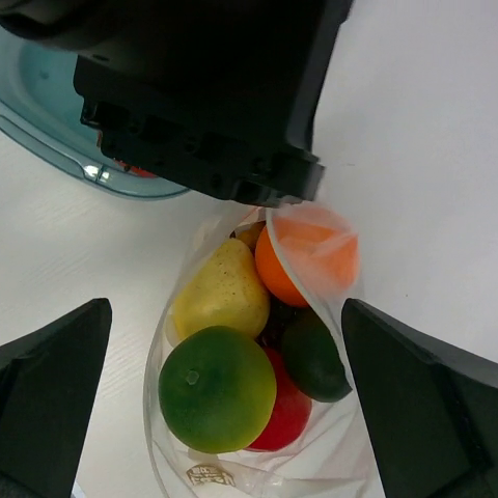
<question>Looking at this photo directly, which side of the picture is the bag at [330, 462] on, right or left?</question>
<answer>Right.</answer>
<question>Which border of the frame, right or left, lies nearest the bag at [330, 462]?</question>
<answer>Right.</answer>
